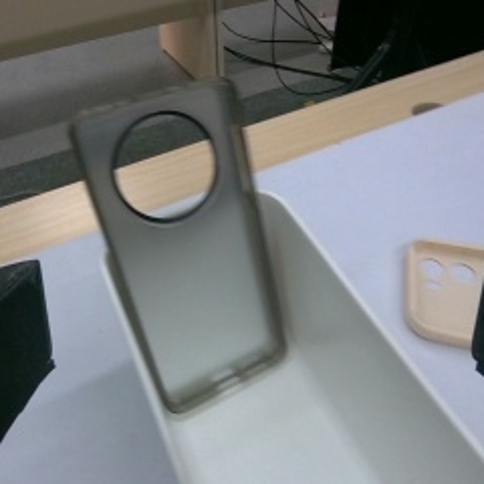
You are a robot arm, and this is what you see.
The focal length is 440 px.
the grey case depth from viewpoint (millimeters): 220
breadth of the grey case (millimeters): 80
